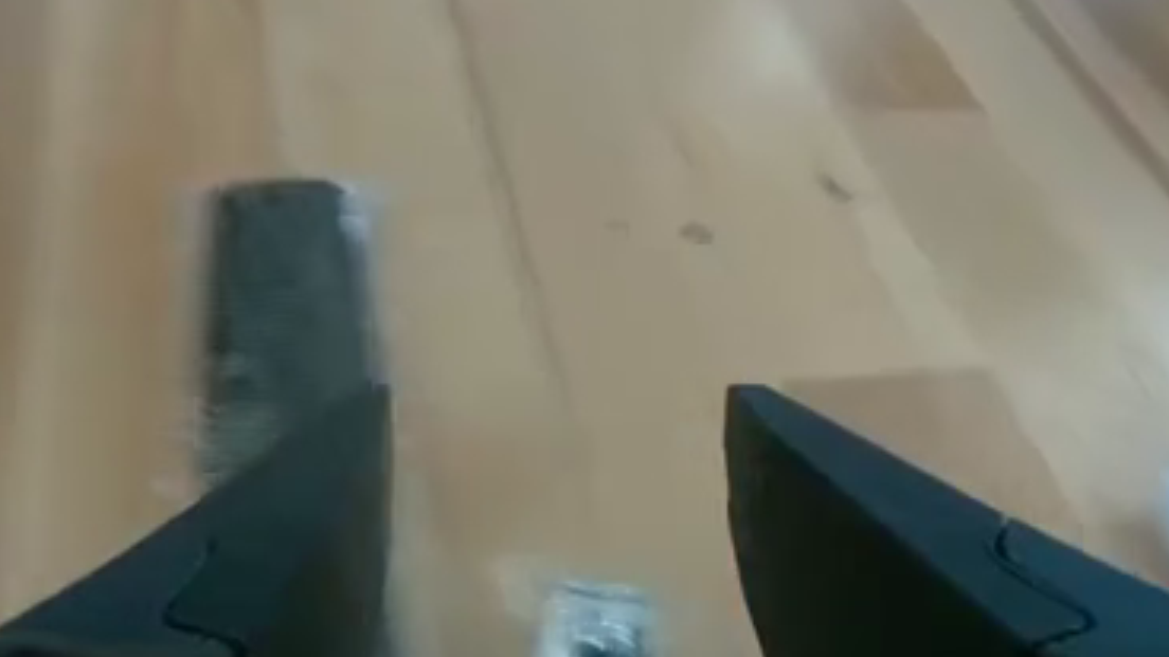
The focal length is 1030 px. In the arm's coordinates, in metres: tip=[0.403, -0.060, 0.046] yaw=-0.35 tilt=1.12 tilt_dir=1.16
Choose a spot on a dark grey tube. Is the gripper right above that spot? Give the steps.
Dark grey tube: pixel (290, 296)
Going straight down, the gripper lands at: (495, 641)
Error right in the picture ≈ -0.037 m
Error up in the picture ≈ 0.059 m
Picture right, in the arm's axes = (cos(yaw), sin(yaw)) = (cos(-0.35), sin(-0.35)) = (0.939, -0.343)
Picture up, in the arm's axes = (-sin(yaw), cos(yaw)) = (0.343, 0.939)
Move = error right * picture right + error up * picture up = -0.037 * (0.939, -0.343) + 0.059 * (0.343, 0.939) = (-0.015, 0.068) m
Goal = tip + move = (0.403, -0.060) + (-0.015, 0.068) = (0.388, 0.008) m
Length of the move = sqrt((-0.015)^2 + 0.068^2) = 0.070 m
Lined up (within 0.02 m)? 0.070 >= 0.02, so no
